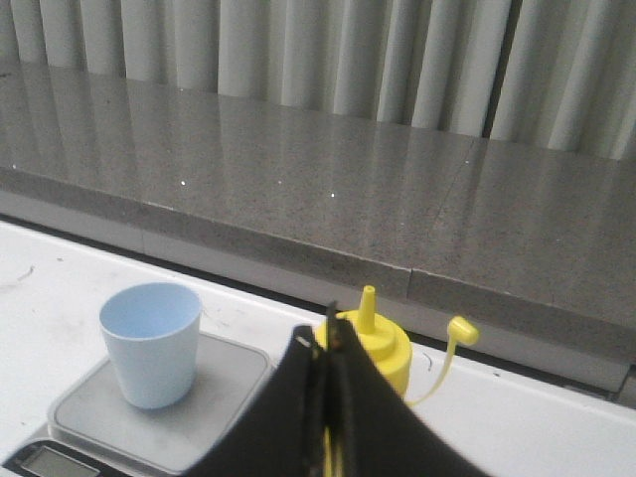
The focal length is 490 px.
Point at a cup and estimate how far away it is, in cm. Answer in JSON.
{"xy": [149, 320], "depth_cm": 40.6}
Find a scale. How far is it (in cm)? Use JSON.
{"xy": [95, 434], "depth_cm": 37.5}
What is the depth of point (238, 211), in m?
0.623
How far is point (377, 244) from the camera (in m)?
0.568
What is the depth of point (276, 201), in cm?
65.9
